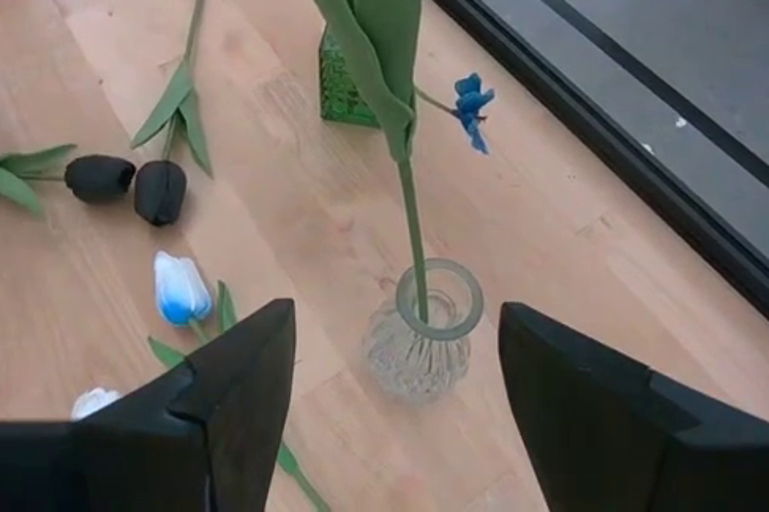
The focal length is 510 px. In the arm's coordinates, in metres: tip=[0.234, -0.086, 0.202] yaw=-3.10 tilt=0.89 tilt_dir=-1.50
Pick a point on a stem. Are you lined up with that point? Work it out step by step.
Stem: pixel (422, 313)
Spot straight below the gripper: (380, 450)
Error right in the picture: about 0.016 m
Error up in the picture: about 0.040 m
Picture right, in the arm's axes = (cos(yaw), sin(yaw)) = (cos(-3.10), sin(-3.10)) = (-0.999, -0.042)
Picture up, in the arm's axes = (-sin(yaw), cos(yaw)) = (0.042, -0.999)
Move = error right * picture right + error up * picture up = 0.016 * (-0.999, -0.042) + 0.040 * (0.042, -0.999) = (-0.014, -0.041) m
Goal = tip + move = (0.234, -0.086) + (-0.014, -0.041) = (0.220, -0.127) m
Length of the move = sqrt((-0.014)^2 + (-0.041)^2) = 0.043 m
Lined up (within 0.02 m)? 0.043 >= 0.02, so no
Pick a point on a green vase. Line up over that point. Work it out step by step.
Green vase: pixel (341, 103)
Spot straight below the gripper: (380, 450)
Error right in the picture: about -0.026 m
Error up in the picture: about 0.241 m
Picture right, in the arm's axes = (cos(yaw), sin(yaw)) = (cos(-3.10), sin(-3.10)) = (-0.999, -0.042)
Picture up, in the arm's axes = (-sin(yaw), cos(yaw)) = (0.042, -0.999)
Move = error right * picture right + error up * picture up = -0.026 * (-0.999, -0.042) + 0.241 * (0.042, -0.999) = (0.036, -0.240) m
Goal = tip + move = (0.234, -0.086) + (0.036, -0.240) = (0.270, -0.326) m
Length of the move = sqrt(0.036^2 + (-0.240)^2) = 0.243 m
Lined up before moving (within 0.02 m)? 0.243 >= 0.02, so no
